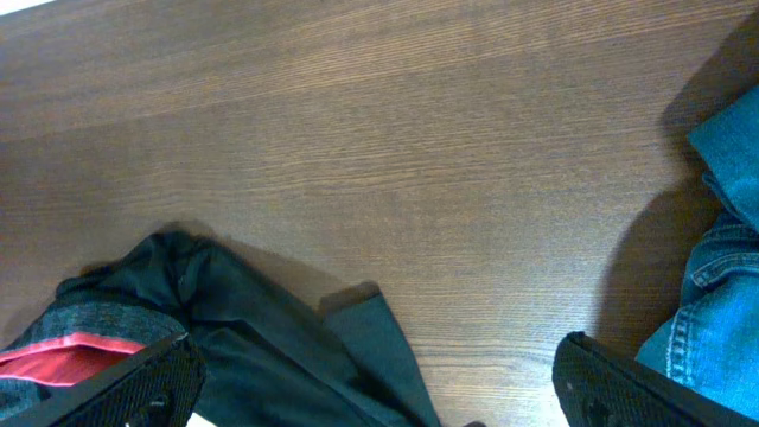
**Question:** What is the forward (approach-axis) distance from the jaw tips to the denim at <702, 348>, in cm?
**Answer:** 12 cm.

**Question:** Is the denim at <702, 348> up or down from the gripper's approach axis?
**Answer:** Down.

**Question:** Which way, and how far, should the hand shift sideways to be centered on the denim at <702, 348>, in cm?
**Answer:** 21 cm to the right.

